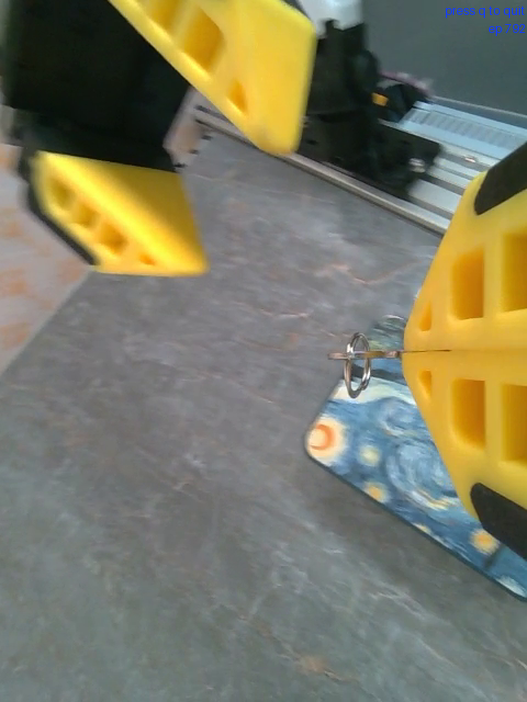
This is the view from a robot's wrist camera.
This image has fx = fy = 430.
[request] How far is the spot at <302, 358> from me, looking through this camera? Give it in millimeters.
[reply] About 438 millimeters from the camera.
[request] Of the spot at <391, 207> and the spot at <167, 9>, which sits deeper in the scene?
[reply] That would be the spot at <391, 207>.
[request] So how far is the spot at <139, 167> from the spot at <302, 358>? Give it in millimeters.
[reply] That's roughly 293 millimeters.
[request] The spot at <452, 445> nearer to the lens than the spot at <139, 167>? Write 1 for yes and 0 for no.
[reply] 1
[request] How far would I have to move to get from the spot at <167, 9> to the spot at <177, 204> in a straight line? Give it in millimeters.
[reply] My estimate is 66 millimeters.
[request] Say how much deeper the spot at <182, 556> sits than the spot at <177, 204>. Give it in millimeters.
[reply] Around 245 millimeters, I think.
